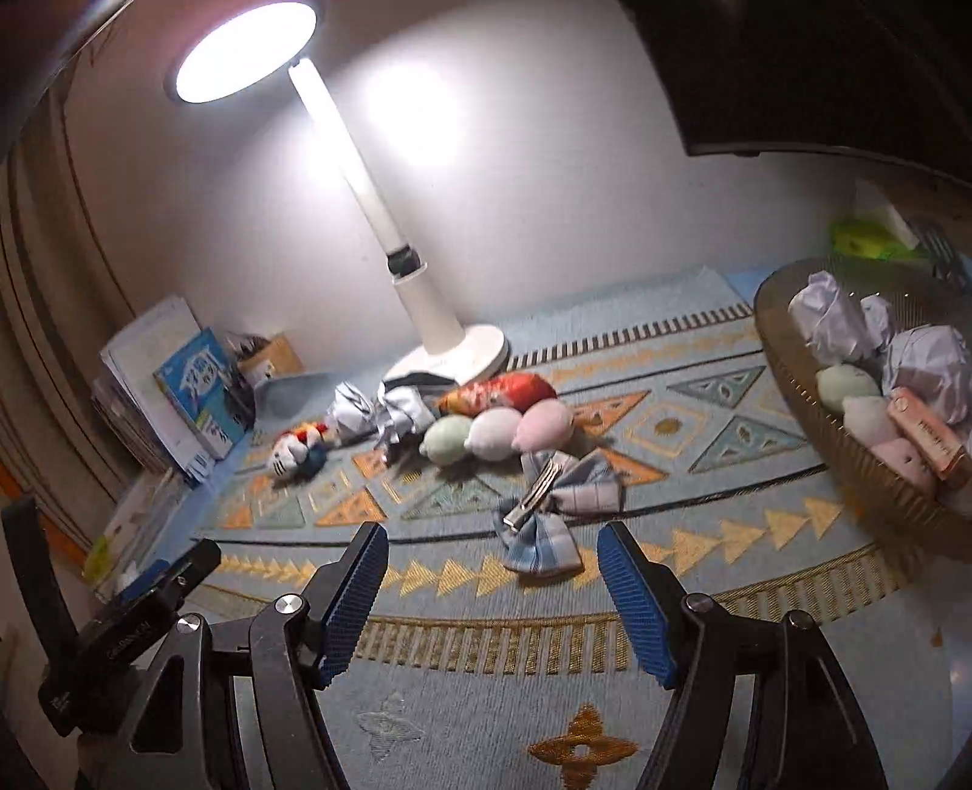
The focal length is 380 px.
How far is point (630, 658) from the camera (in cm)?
13.4
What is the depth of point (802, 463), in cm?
16.0
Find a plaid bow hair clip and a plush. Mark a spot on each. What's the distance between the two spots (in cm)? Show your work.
Plaid bow hair clip: at (562, 484), depth ≈ 21.3 cm
Plush: at (494, 429), depth ≈ 25.5 cm
Gap across the image ≈ 5.0 cm
Depth gap = 25.5 - 21.3 = 4.2 cm
Total distance = sqrt(gap across the image^2 + depth gap^2) = sqrt(5.0^2 + 4.2^2) = 6.5 cm
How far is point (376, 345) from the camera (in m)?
0.516
